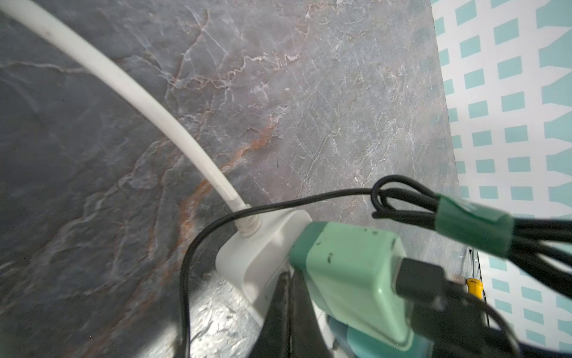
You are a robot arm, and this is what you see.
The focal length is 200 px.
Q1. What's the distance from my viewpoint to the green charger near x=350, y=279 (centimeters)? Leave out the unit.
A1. 7.1

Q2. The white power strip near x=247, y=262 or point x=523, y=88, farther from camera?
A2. point x=523, y=88

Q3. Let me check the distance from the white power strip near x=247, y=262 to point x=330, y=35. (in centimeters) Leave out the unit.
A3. 18.4

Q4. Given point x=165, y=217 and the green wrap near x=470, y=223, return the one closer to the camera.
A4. green wrap near x=470, y=223

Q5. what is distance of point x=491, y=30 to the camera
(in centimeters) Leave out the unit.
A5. 36.7

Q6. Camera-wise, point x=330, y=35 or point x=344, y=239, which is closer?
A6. point x=344, y=239

